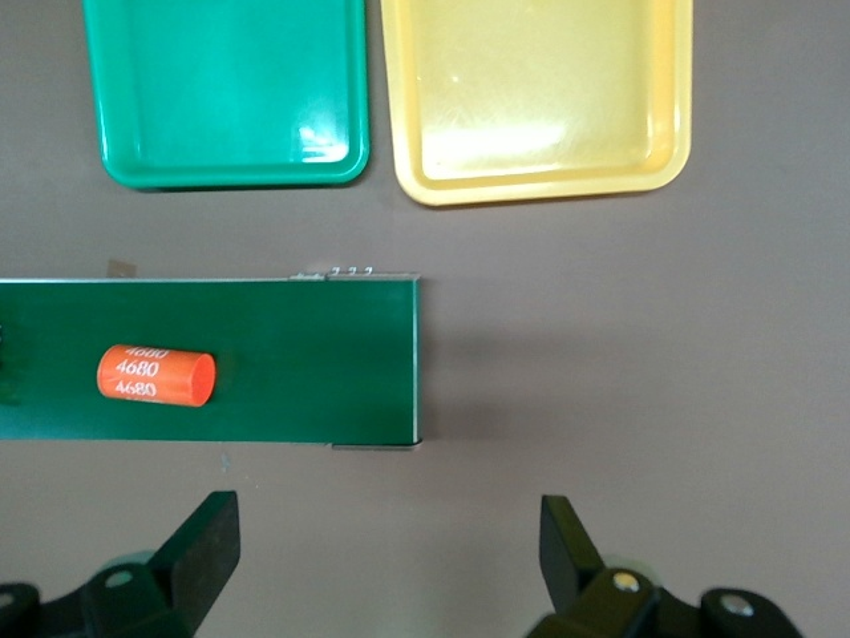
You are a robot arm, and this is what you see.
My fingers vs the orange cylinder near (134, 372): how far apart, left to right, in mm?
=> About 238 mm left, I think.
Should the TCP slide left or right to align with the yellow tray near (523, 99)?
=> Easy: right.
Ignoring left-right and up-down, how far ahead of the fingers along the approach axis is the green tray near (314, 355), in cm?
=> 29.7 cm more.
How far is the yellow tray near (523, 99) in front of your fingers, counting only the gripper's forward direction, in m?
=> Still 0.341 m.
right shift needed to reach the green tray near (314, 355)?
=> no
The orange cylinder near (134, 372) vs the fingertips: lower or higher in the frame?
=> In the frame, the orange cylinder near (134, 372) appears higher than the fingertips.
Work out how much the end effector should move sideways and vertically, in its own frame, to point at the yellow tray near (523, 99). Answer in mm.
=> Shift 103 mm right and 229 mm up.
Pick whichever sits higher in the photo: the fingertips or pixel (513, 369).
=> In the photo, pixel (513, 369) appears higher than the fingertips.
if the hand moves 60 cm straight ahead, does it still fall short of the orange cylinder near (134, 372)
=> no
